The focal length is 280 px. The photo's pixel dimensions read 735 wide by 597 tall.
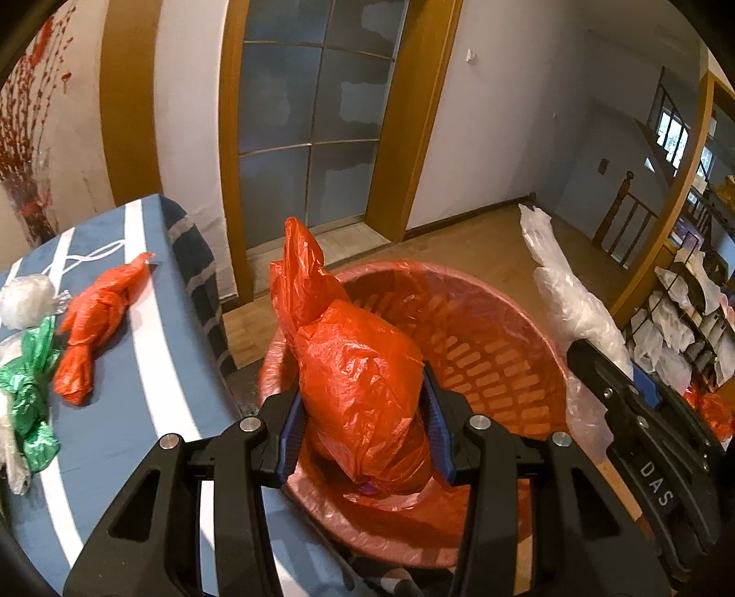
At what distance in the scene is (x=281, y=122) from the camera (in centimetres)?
103.9

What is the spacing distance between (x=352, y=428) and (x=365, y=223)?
182.4 cm

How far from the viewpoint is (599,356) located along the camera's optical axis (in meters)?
0.106

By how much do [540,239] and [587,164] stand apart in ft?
15.796

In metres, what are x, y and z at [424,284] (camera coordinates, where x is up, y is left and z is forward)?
(0.016, -0.063, 0.303)

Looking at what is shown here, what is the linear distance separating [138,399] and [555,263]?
0.277 metres

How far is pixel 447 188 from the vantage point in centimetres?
172.6

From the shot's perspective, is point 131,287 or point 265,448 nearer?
point 265,448

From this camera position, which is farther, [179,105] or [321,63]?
[321,63]

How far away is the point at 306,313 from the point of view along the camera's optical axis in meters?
0.106

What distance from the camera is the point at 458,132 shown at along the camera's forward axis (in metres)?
1.423

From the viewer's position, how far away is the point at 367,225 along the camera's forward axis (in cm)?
182.1

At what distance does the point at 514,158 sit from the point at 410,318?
8.472 feet

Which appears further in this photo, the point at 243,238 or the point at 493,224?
the point at 493,224

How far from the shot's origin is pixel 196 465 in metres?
0.058

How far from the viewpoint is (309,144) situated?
1212mm

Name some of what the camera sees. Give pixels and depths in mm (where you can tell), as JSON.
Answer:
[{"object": "bulging red bag", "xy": [359, 368], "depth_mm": 91}, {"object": "clear wad", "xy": [28, 299]}, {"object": "table", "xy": [138, 368], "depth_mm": 152}, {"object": "green bag", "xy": [30, 391]}, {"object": "bin", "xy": [483, 349], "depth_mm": 321}]

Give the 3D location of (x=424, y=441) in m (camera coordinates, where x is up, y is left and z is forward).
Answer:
(-0.051, -0.021, 0.091)
